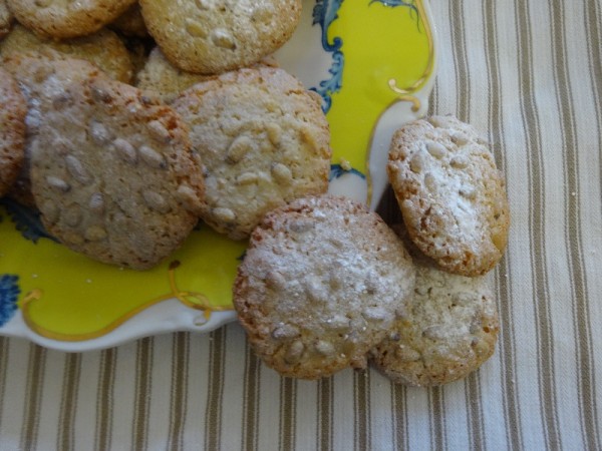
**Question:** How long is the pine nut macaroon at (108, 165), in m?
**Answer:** Judging from the image, the pine nut macaroon at (108, 165) is about 0.06 m long.

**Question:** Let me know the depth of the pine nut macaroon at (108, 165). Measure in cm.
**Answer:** The depth of the pine nut macaroon at (108, 165) is 25 cm.

